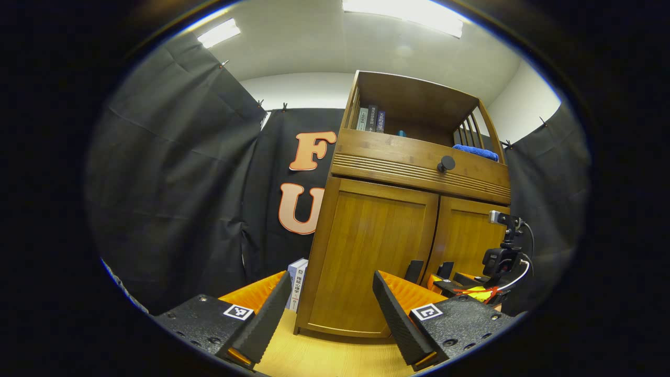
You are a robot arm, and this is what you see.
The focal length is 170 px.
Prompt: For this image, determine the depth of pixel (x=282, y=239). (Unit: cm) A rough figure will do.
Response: About 97 cm

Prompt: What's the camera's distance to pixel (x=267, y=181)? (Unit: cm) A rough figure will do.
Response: About 103 cm

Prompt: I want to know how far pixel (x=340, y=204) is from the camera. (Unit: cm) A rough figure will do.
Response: About 35 cm

